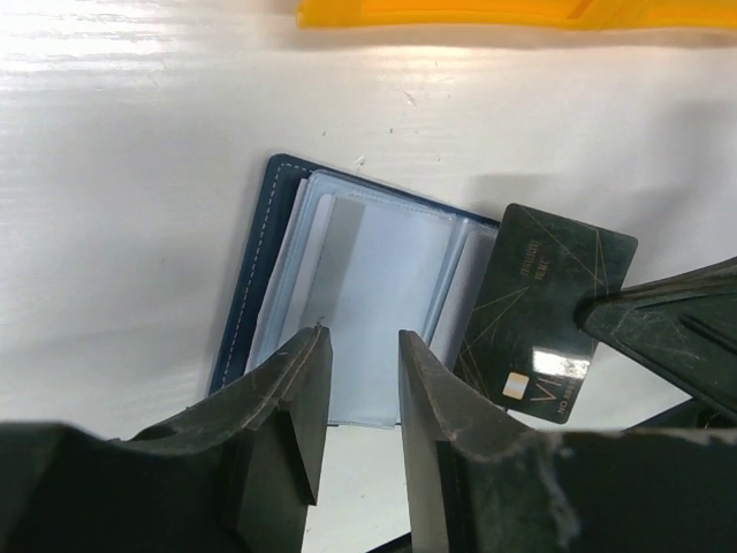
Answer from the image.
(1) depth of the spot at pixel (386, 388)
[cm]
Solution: 22.5cm
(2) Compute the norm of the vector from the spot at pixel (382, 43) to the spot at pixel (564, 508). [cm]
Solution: 18.3cm
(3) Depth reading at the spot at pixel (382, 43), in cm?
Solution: 18.3cm
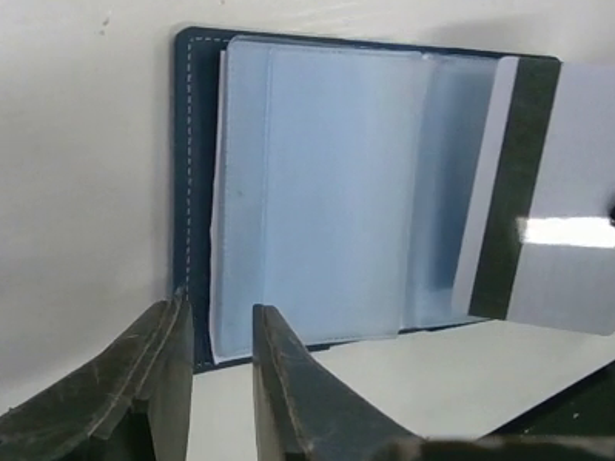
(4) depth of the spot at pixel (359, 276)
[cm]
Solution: 22.8cm
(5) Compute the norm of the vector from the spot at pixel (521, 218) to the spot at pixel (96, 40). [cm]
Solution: 14.1cm
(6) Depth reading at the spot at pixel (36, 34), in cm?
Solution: 16.7cm
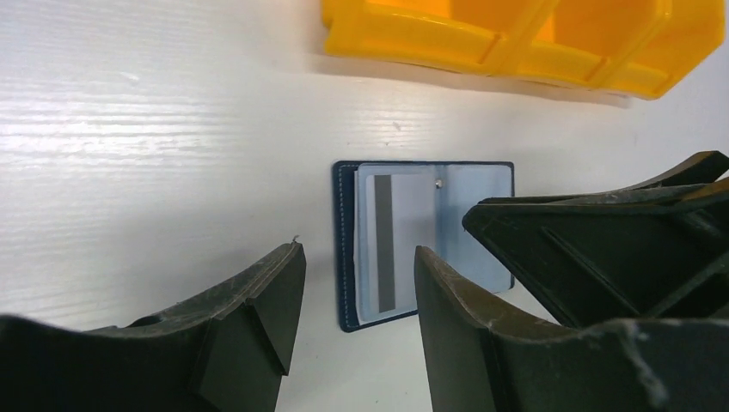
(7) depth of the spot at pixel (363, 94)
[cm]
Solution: 23.0cm
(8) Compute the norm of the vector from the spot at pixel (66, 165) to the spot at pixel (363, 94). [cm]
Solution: 15.4cm
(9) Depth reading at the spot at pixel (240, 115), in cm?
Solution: 19.2cm
